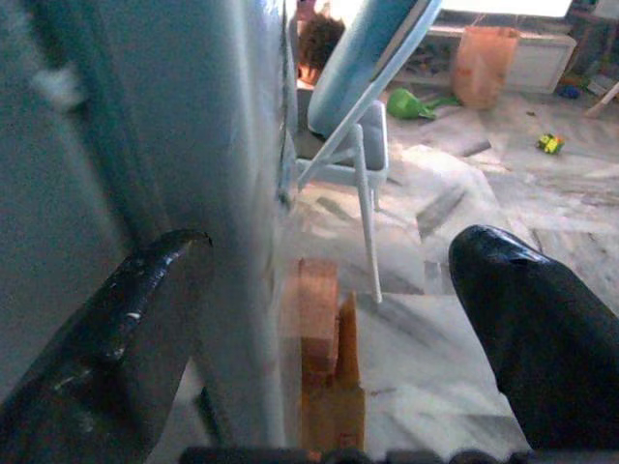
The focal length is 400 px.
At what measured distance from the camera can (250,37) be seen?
8.9 cm

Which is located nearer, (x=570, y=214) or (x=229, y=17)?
(x=229, y=17)

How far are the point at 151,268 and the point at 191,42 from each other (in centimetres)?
4.5

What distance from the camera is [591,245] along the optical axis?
50.08 inches

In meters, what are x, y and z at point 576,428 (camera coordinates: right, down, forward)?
(0.042, 0.031, 0.062)

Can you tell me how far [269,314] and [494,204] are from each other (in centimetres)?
144.4

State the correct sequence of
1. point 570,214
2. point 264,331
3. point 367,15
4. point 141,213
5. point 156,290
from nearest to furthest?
point 156,290, point 141,213, point 264,331, point 367,15, point 570,214

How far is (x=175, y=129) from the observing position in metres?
0.088

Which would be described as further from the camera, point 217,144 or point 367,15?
point 367,15

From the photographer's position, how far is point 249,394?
17.0cm

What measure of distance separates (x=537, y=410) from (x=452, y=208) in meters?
1.399

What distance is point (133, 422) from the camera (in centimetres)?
6.5

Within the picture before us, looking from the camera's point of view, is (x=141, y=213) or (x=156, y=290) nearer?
(x=156, y=290)

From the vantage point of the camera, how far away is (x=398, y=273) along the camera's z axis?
3.765 feet

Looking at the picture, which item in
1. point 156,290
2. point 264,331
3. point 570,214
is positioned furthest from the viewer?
point 570,214

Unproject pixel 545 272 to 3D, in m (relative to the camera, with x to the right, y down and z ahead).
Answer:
(0.043, 0.008, 0.072)

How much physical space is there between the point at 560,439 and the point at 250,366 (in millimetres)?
112

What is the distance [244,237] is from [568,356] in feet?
0.254

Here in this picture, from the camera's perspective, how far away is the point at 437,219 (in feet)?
4.380

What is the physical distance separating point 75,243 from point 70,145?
0.027 meters

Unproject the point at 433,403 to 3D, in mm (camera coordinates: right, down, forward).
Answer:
(268, 381, 868)

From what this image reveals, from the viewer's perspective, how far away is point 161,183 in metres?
0.096

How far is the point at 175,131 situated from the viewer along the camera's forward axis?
0.289 ft
